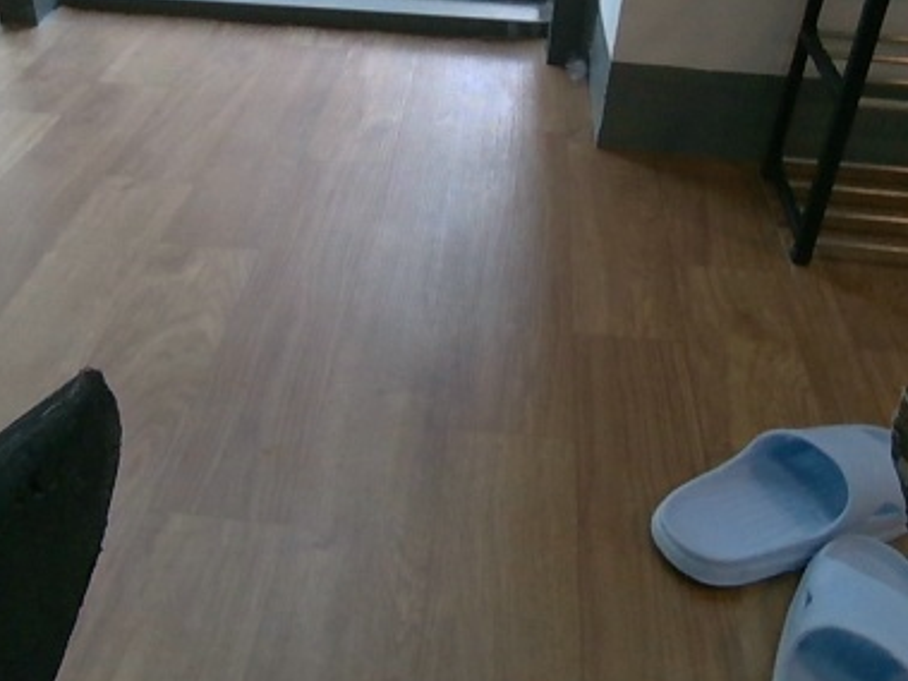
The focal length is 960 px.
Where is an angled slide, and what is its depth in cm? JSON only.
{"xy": [751, 519], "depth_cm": 67.2}
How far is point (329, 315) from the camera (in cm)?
91.7
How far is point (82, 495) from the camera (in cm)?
9.0
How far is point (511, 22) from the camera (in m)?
1.535
